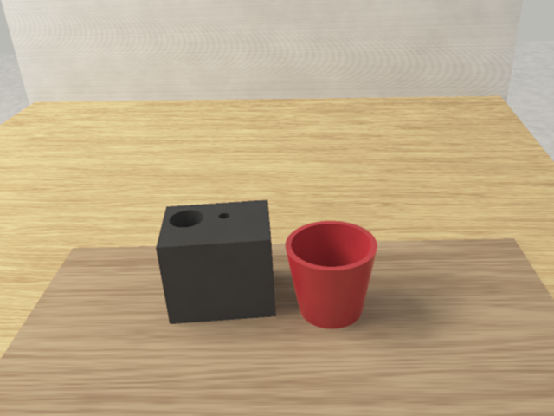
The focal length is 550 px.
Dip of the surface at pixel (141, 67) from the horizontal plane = 90°
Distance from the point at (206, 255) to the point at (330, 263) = 12 cm
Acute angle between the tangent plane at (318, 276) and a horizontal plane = 82°
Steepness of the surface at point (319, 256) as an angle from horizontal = 81°
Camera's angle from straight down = 61°
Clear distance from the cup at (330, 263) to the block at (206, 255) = 1 cm
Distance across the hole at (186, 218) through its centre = 3 cm
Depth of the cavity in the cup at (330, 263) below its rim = 6 cm
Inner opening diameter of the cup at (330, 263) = 6 cm
